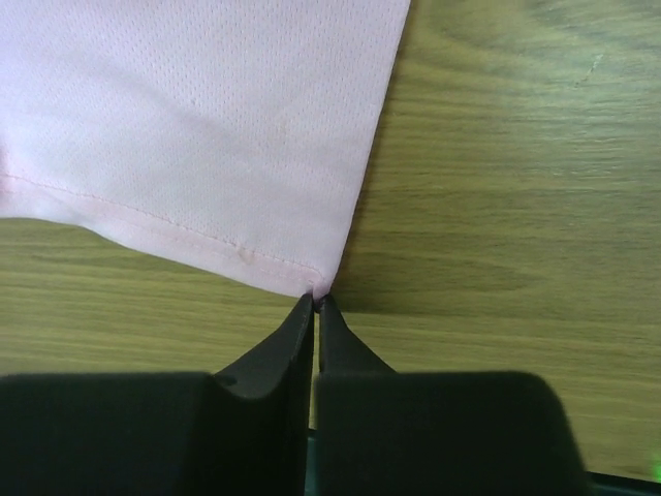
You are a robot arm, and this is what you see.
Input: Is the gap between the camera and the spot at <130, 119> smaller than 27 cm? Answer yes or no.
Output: yes
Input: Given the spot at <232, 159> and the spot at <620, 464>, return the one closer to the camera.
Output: The spot at <232, 159> is the nearer one.
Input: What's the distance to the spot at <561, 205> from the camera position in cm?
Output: Estimated at 10.7 cm.
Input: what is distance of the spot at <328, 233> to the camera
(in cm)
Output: Maybe 12.9 cm.
